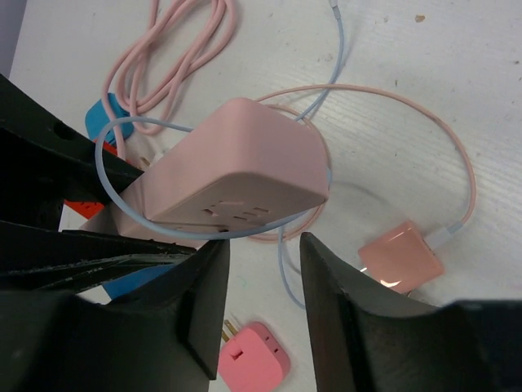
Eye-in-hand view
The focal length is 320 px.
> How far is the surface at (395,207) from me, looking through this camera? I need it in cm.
The camera sees the surface at (395,207) at a depth of 24.3cm.
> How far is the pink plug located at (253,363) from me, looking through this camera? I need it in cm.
The camera sees the pink plug located at (253,363) at a depth of 28.6cm.
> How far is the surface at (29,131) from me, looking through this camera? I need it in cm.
The camera sees the surface at (29,131) at a depth of 12.3cm.
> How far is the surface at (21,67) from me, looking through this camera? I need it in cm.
The camera sees the surface at (21,67) at a depth of 49.6cm.
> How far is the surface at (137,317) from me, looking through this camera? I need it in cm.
The camera sees the surface at (137,317) at a depth of 4.6cm.
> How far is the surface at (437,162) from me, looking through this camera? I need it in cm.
The camera sees the surface at (437,162) at a depth of 22.8cm.
